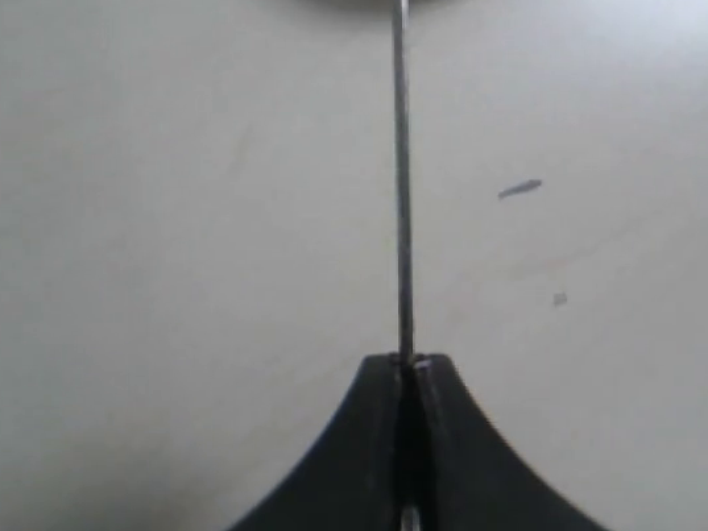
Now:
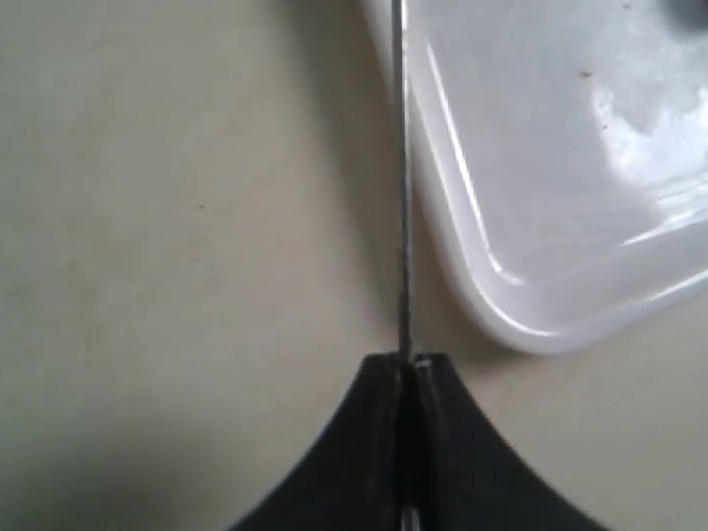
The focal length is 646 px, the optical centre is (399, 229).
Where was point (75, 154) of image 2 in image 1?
out of view
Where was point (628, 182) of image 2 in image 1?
out of view
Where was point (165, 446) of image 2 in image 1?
[17, 85]
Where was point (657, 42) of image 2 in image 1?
out of view
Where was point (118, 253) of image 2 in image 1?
out of view
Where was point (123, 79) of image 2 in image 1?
out of view
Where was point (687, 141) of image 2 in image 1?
out of view
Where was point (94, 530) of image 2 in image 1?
out of view
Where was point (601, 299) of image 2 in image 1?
out of view
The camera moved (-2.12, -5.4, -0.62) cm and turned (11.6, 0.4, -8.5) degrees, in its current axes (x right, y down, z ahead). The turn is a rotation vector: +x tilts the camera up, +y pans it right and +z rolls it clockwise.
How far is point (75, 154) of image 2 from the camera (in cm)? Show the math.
Match in image 1: out of view, so can't triangulate
Estimated depth ≈ 12.5 cm
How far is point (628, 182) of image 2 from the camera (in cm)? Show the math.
Match in image 1: out of view, so can't triangulate
Estimated depth ≈ 19.1 cm
